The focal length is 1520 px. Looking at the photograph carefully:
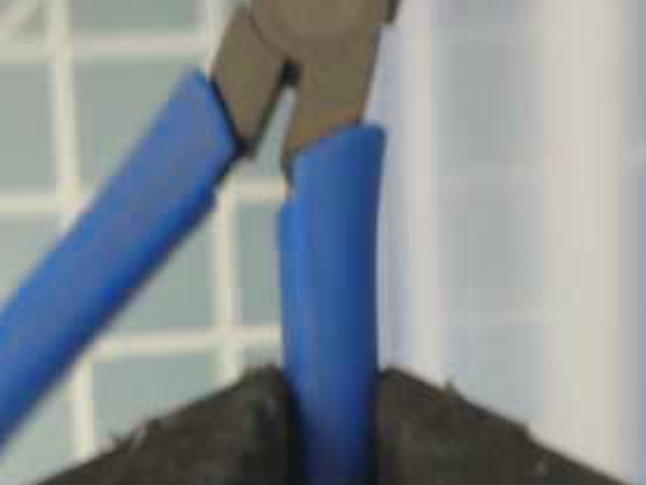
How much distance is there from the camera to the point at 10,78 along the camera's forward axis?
25.2cm

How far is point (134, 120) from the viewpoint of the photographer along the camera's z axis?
0.840ft

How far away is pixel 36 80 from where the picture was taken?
0.830ft

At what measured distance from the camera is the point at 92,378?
0.26 m

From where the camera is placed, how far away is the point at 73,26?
25.4cm

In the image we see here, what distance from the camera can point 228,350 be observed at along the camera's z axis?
0.26 m

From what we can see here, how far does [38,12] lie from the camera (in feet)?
0.83

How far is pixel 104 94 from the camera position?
10.03 inches

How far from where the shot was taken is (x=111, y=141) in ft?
0.84
